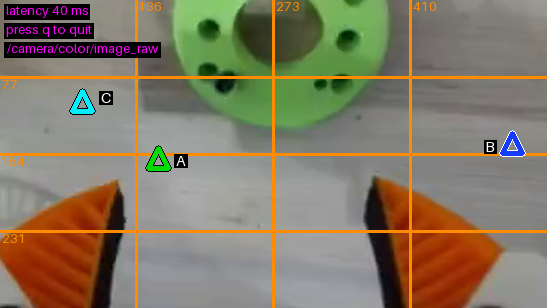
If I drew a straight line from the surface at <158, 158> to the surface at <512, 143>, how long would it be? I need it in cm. 17.4
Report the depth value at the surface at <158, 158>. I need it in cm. 29.5
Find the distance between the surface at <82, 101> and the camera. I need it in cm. 28.1
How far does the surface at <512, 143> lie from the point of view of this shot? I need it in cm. 27.6
